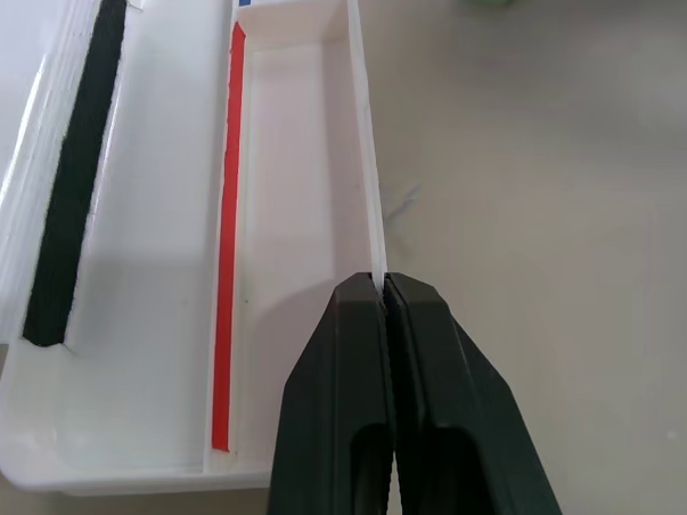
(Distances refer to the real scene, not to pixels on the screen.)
Prompt: dist pixel [277, 168] to pixel [150, 436]?
Response: They're about 8.0cm apart.

Prompt: i need the depth for pixel [150, 436]
Response: About 10.4cm from the camera.

Prompt: Tell me whether pixel [78, 329] is closer to the camera than pixel [128, 62]. Write 1 for yes and 0 for no.
Response: 1

Prompt: how far is pixel [128, 62] from pixel [78, 329] in real life
Response: My estimate is 9.4cm.

Prompt: Give the 3D distance separating pixel [292, 42] and pixel [91, 333].
Response: approx 11.4cm

Prompt: How far away does pixel [338, 86] sit from the point where this was shot?
Response: Looks like 15.0cm.

Prompt: Would you say pixel [277, 168] sits under 22cm away from the camera? Write 1 for yes and 0 for no.
Response: 1

Prompt: Which sits further from the lens, pixel [91, 333] or pixel [292, 42]?
Response: My answer is pixel [292, 42].

